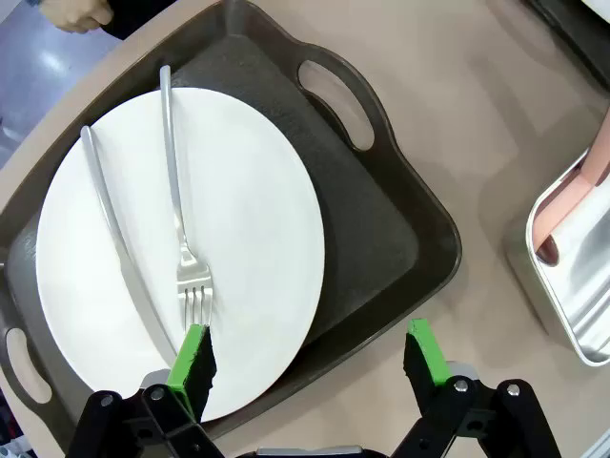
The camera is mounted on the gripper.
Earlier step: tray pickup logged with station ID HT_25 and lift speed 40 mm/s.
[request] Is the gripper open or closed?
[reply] It is open
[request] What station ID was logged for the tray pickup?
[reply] The station ID logged for the tray pickup was HT_25.
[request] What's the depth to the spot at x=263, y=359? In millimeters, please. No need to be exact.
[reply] 222 millimetres.
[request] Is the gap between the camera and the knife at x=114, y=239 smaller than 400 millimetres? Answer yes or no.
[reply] Yes.
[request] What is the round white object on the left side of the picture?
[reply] A white plate
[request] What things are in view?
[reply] A dark tray with handles, a white plate, a knife, a fork, a metal container with a pinkish utensil in it, and a gripper with green-tipped fingers are in view.
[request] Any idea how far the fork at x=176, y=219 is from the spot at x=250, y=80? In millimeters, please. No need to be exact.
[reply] 128 millimetres.
